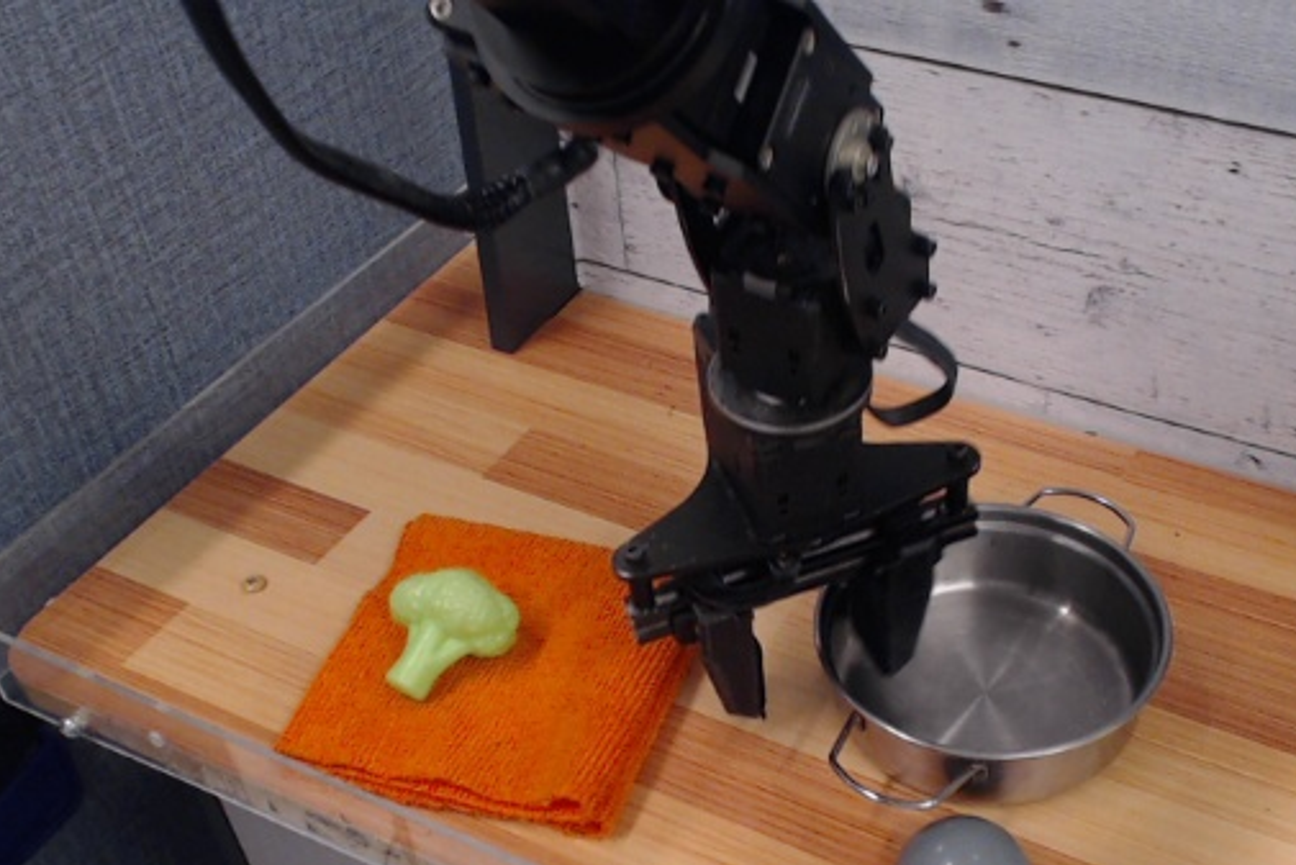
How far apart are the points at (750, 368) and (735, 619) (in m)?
0.07
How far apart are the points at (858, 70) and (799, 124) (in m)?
0.03
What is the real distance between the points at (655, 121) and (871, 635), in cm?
22.6
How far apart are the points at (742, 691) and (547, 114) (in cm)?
20.4
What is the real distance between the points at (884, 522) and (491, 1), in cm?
21.5
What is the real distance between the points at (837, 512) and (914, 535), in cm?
3.0
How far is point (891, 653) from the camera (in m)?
0.45
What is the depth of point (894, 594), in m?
0.43
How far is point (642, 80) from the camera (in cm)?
25.0
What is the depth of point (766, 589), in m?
0.42
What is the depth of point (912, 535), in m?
0.42
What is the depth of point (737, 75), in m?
0.28
